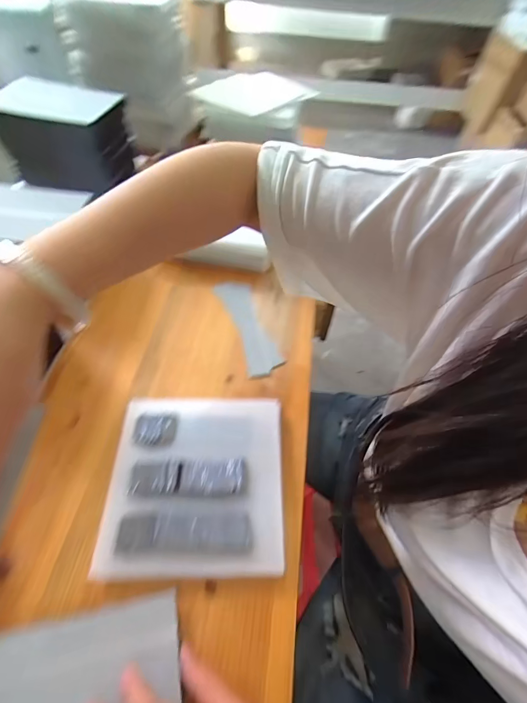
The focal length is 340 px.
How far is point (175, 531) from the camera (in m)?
0.30
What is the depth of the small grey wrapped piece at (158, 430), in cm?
35.1
